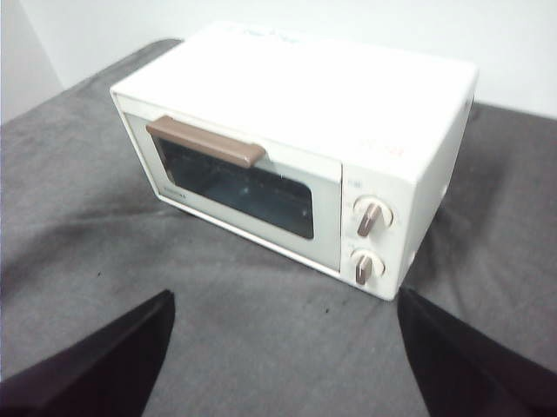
Query: Which way is the handle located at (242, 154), left or right of the gripper jaws? Answer in JSON.
Result: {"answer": "left"}
Query: Give the along-axis distance from the fingertip plane to the handle. Use metres. Answer in JSON.
Result: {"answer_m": 0.263}
